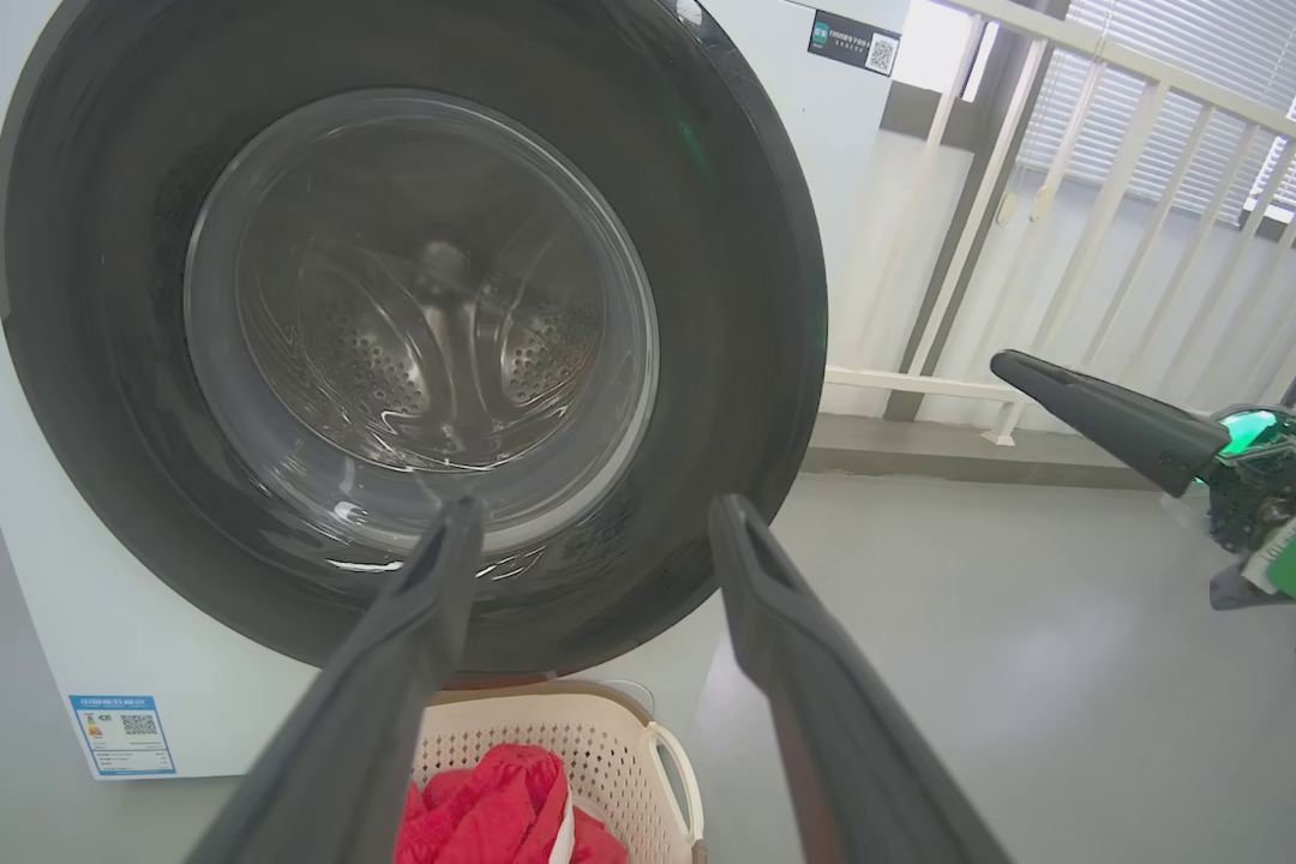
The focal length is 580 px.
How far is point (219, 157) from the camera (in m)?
0.32
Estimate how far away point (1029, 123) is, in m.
1.35
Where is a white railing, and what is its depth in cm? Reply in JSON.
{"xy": [1111, 168], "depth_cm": 139.0}
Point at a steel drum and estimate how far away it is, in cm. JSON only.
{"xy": [391, 361], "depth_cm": 44.0}
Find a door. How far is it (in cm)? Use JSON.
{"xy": [727, 301], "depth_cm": 35.9}
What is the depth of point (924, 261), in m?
1.53
